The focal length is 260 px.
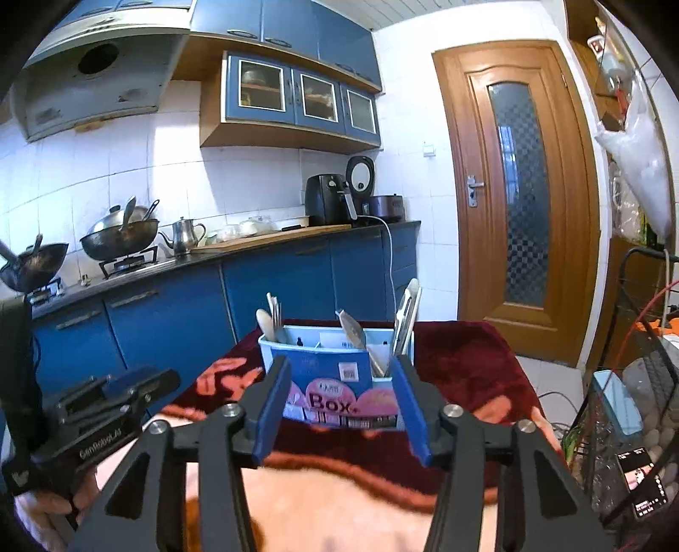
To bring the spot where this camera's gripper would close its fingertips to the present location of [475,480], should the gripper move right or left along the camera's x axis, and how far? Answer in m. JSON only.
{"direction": "right", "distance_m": 0.035}

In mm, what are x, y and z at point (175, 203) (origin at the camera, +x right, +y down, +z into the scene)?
(-766, -424, 978)

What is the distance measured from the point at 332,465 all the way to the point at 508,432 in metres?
0.24

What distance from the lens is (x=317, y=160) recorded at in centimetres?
153.6

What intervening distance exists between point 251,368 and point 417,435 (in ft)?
1.42

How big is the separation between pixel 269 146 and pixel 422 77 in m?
1.08

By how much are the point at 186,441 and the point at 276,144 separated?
152.9 cm

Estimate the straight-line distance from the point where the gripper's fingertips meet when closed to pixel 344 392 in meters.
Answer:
0.17

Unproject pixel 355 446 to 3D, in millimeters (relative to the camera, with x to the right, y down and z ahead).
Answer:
(18, 179, 272)

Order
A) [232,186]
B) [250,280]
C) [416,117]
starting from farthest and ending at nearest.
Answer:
[416,117]
[232,186]
[250,280]

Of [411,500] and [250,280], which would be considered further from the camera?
[250,280]

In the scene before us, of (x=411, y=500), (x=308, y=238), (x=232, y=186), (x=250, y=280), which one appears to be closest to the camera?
(x=411, y=500)

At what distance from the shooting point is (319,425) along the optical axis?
312mm

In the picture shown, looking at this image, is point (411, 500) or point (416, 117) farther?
point (416, 117)

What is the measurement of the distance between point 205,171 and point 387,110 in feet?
4.02

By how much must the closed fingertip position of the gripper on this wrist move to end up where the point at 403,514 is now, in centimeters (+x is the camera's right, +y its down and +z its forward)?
(5.8, 16.9, 4.4)

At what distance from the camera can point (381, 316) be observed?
1.41 m

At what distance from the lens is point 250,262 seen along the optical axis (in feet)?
2.64

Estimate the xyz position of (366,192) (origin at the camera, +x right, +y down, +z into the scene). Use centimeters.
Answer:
(17.8, -67.7, 163.3)

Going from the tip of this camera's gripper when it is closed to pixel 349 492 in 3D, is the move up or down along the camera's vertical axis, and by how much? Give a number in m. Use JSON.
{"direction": "down", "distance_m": 0.163}

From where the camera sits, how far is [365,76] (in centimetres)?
121.4

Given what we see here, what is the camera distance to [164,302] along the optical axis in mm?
611

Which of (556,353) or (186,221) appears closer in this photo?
(186,221)

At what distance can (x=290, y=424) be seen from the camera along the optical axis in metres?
0.32

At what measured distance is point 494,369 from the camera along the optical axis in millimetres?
362

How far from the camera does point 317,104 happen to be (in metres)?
1.11

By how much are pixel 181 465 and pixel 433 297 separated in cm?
171.2
